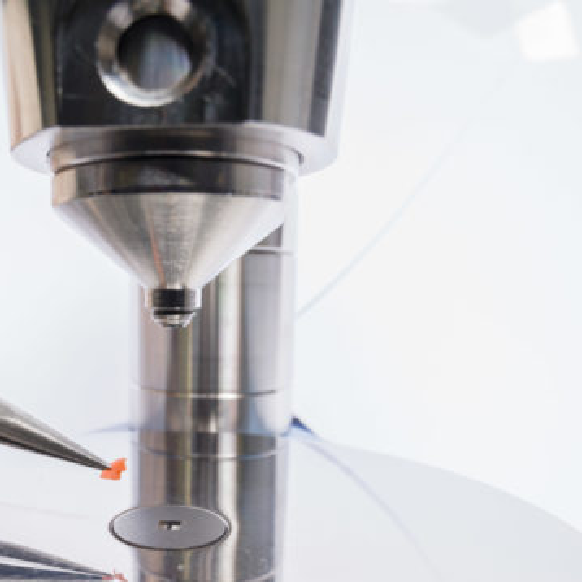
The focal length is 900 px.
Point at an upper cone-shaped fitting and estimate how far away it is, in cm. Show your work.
Position in the image: (173, 218)
Edges: (56, 208), (283, 220)
Size in pixels = √((283 − 56)² + (220 − 208)²) = 227 px
Actual size ≈ 4.1 cm
Depth = focal length × actual size ÷ size in pixels = 900 × 4.1 ÷ 227 = 16.3 cm
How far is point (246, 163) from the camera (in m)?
0.15
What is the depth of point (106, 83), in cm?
14.1
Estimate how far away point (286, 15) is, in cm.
14.0
